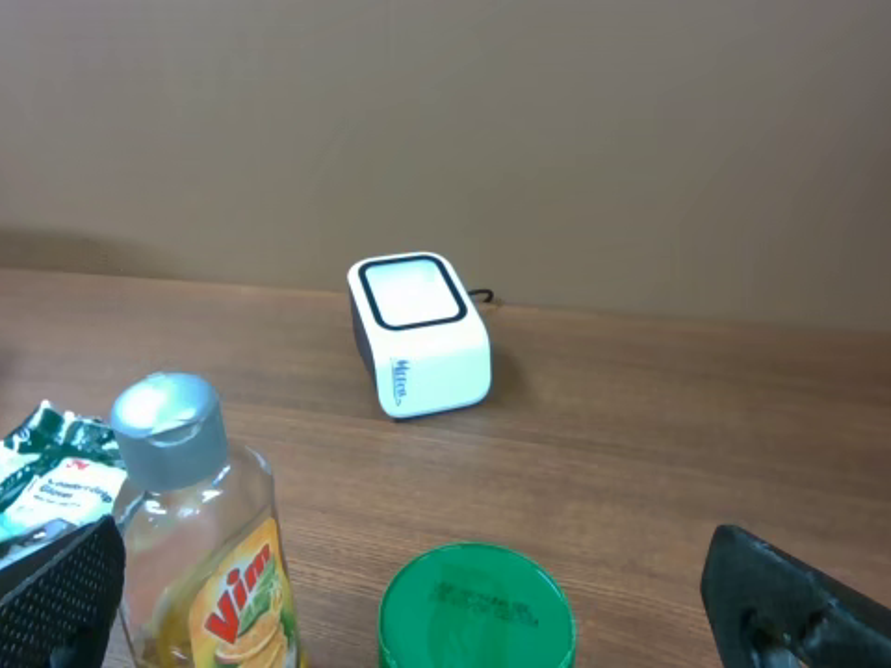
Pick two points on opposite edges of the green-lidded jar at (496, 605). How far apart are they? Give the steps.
Real span ≈ 6.4 cm
Edge pixels: (381, 605), (568, 605)
Span in the image = 568 − 381 = 187 px
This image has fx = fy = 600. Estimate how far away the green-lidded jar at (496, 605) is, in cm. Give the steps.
Distance = focal length × real span / span in the image = 600 × 6.4 / 187 = 20.5 cm
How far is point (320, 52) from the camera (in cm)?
57.5
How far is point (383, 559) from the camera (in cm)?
33.2
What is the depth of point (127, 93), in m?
0.647
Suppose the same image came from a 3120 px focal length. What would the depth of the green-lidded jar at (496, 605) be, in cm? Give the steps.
Distance = focal length × real span / span in the image = 3120 × 6.4 / 187 = 106.8 cm
